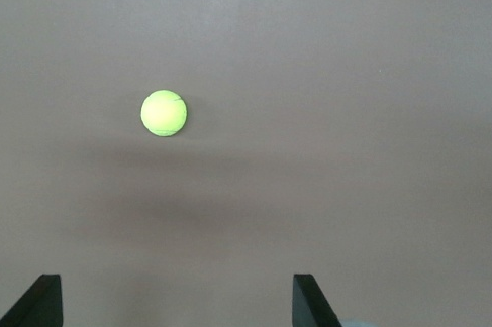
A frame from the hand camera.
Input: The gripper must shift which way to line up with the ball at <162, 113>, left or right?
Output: left
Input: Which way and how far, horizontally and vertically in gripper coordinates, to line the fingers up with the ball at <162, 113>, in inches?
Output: left 1.9 and up 2.2
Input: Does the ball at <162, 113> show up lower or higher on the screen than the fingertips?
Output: higher
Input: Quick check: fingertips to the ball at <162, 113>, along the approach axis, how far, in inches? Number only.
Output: 15.4
